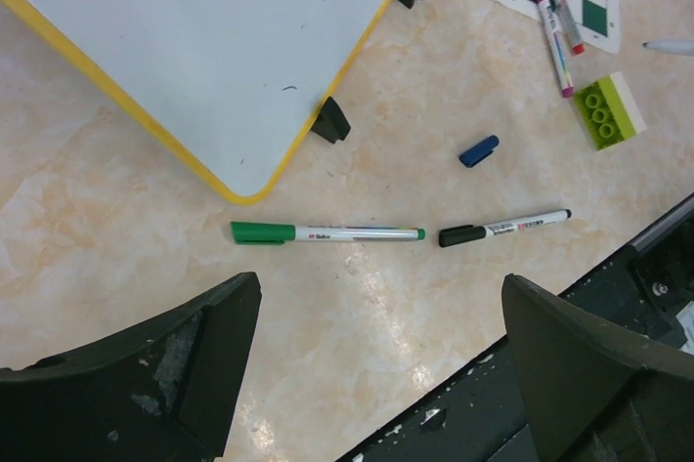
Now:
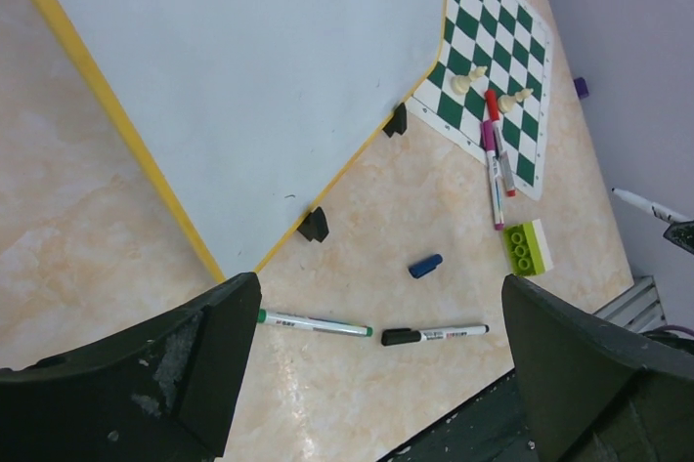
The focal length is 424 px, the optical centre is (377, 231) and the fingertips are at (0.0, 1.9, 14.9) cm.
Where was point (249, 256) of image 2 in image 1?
[256, 164]
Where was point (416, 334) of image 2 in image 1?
[480, 230]
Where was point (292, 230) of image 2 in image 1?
[305, 130]
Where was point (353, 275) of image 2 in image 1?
[392, 175]
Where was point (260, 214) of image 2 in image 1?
[254, 112]
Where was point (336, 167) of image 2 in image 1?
[347, 49]
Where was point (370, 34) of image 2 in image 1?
out of view
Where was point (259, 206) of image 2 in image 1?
[249, 102]
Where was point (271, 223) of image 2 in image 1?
[275, 122]
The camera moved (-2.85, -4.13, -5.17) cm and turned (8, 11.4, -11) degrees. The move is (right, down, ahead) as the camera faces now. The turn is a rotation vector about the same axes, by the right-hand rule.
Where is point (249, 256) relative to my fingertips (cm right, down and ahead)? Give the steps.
In image 1: (256, 164)
Lens distortion: small
Corrected for the turn = (256, 164) rotated by (-8, -11.4, 11) degrees = (172, 189)
Disparity in x = 172 − 249 = -77 px
Pixels from centre = 172 − 377 = -205 px
Depth = (focal length × move right − pixels from centre × move ahead) ÷ disparity = (424 × (-2.85) − (-205) × (-5.17)) ÷ (-77) = (-1208.4 − 1059.85) ÷ (-77) = -2268.25 ÷ (-77) = 29.5 cm
Right of the camera = (x − centre x) × depth ÷ focal length = (249 − 377) × 29.5 ÷ 424 = -8.9 cm
Down from the camera = (y − centre y) × depth ÷ focal length = (256 − 231) × 29.5 ÷ 424 = 1.7 cm
Offset = (right, down, depth) − fingertips = (-8.9, 1.7, 29.5) − (0.0, 1.9, 14.9) = (-8.9, -0.2, 14.6) cm
If I closed now, would that point be between the fingertips? no
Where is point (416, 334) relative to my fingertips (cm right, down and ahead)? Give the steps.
In image 1: (480, 230)
Lens distortion: small
Corrected for the turn = (480, 230) rotated by (-8, -11.4, 11) degrees = (387, 300)
Disparity in y = 300 − 334 = -34 px
Pixels from centre = 300 − 231 = 69 px
Depth = (focal length × move down − pixels from centre × move ahead) ÷ disparity = (424 × (-4.13) − 69 × (-5.17)) ÷ (-34) = (-1751.12 − (-356.73)) ÷ (-34) = -1394.39 ÷ (-34) = 41.0 cm
Right of the camera = (x − centre x) × depth ÷ focal length = (416 − 377) × 41.0 ÷ 424 = 3.8 cm
Down from the camera = (y − centre y) × depth ÷ focal length = (334 − 231) × 41.0 ÷ 424 = 10.0 cm
Offset = (right, down, depth) − fingertips = (3.8, 10.0, 41.0) − (0.0, 1.9, 14.9) = (3.8, 8.1, 26.1) cm
If I closed now, would that point be between the fingertips? no
